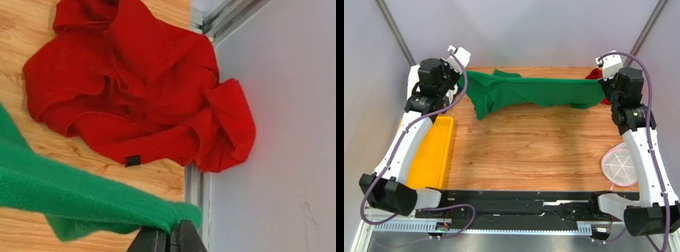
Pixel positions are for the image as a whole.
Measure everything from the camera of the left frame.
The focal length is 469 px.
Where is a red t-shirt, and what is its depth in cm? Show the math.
Location: (143, 100)
Opposite edges: (55, 36), (253, 142)
Size in the image = sqrt((253 - 55)^2 + (142 - 36)^2) = 225 px
Real size ≈ 26.0 cm
Distance = focal length * real size / size in the image = 469 * 26.0 / 225 = 54.2 cm
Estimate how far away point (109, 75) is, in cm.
48.4
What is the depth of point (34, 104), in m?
0.47
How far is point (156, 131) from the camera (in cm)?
53.4
